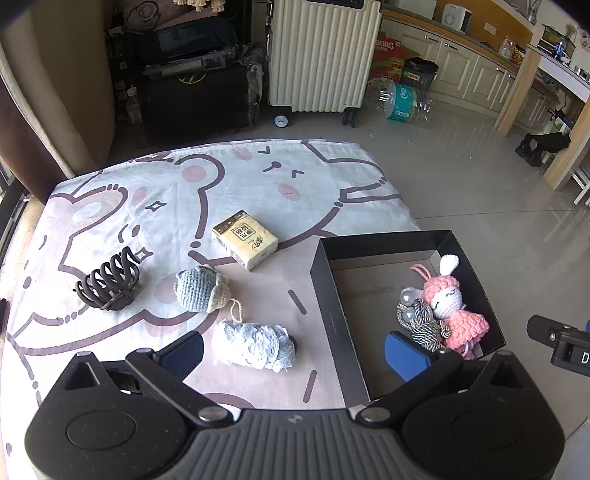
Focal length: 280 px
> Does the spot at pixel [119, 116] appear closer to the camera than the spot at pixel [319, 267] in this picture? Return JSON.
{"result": false}
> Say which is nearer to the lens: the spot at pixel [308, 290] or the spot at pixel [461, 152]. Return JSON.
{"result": "spot at pixel [308, 290]"}
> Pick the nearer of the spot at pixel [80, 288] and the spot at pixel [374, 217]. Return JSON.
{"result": "spot at pixel [80, 288]"}
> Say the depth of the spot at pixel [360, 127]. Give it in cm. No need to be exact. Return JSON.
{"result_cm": 96}
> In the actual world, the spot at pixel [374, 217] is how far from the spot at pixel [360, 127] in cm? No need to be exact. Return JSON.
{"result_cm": 72}
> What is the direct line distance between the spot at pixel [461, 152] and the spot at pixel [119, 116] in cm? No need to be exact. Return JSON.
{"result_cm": 141}
